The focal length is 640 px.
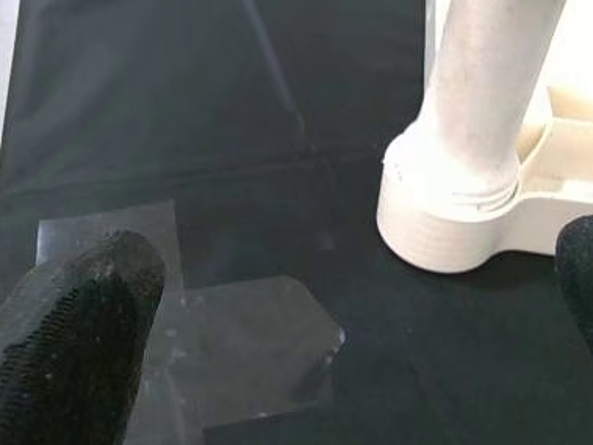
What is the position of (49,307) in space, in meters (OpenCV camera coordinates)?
(-0.028, 0.010, 0.075)

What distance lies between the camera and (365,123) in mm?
346

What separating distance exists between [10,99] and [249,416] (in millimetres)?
231

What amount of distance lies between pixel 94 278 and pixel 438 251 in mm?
202

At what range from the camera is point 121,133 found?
33.3 cm

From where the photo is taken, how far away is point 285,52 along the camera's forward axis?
0.389m

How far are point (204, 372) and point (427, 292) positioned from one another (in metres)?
0.097

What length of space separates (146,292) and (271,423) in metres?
0.151

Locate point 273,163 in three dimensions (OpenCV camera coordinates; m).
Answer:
(-0.011, -0.030, 0.321)

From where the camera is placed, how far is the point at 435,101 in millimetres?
238

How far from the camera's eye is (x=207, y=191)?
1.005 ft

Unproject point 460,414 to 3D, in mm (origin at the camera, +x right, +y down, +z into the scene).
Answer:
(60, 69, 234)

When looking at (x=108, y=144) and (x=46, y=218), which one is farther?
(x=108, y=144)

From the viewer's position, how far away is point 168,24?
405mm

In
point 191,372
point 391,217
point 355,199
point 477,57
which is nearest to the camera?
point 477,57

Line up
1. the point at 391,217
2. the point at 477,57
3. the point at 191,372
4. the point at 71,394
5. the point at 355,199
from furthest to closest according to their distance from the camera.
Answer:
1. the point at 355,199
2. the point at 391,217
3. the point at 191,372
4. the point at 477,57
5. the point at 71,394

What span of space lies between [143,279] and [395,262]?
19.9 cm

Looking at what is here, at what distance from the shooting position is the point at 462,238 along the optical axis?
25.7 cm

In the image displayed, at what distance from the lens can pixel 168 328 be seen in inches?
10.08

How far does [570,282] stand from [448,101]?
14.5cm

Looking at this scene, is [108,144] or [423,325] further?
[108,144]

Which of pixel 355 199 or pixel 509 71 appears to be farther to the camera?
pixel 355 199

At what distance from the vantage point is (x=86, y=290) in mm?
79
